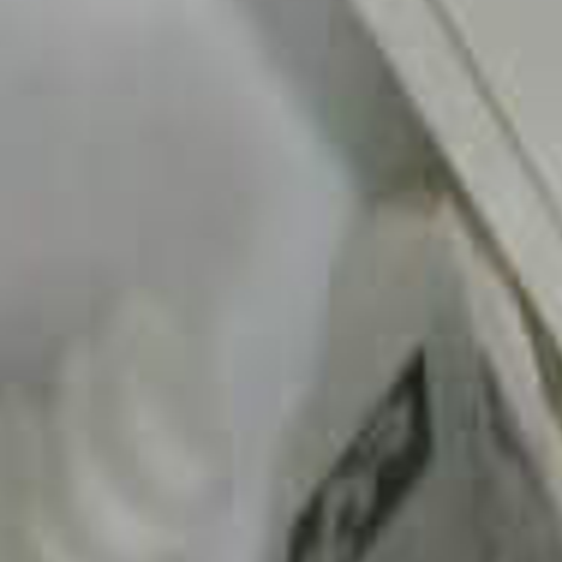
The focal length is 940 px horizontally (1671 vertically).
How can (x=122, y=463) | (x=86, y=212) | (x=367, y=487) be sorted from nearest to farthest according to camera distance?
(x=367, y=487) < (x=122, y=463) < (x=86, y=212)

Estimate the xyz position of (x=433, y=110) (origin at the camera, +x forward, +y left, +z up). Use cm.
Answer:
(12.8, -2.1, 1.3)

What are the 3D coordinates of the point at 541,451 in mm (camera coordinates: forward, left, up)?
(110, -31, -11)

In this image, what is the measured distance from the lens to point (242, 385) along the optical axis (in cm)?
16.7

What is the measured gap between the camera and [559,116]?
0.125 meters

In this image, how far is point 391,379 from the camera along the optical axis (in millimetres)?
114

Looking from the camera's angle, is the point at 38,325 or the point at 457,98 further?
the point at 38,325

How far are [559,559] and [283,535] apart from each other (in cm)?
3.8

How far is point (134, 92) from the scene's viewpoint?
161 millimetres

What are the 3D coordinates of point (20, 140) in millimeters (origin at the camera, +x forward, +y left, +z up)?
(164, 42, 13)

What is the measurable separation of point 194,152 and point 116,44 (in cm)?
1.5

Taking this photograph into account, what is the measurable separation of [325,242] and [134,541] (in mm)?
42

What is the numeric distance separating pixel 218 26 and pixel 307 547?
6.5 cm

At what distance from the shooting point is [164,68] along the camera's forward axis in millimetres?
159

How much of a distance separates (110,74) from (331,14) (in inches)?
1.42

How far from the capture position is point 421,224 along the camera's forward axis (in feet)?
0.462

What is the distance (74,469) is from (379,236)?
0.050 meters

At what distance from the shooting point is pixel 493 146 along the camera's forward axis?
0.127 m

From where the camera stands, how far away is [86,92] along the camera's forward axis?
0.162 metres

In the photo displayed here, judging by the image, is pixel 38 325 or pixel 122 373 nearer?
pixel 122 373

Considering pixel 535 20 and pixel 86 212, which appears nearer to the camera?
pixel 535 20

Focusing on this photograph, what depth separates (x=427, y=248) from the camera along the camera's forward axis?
0.435 ft

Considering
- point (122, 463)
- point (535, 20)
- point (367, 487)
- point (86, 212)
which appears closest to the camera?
point (367, 487)
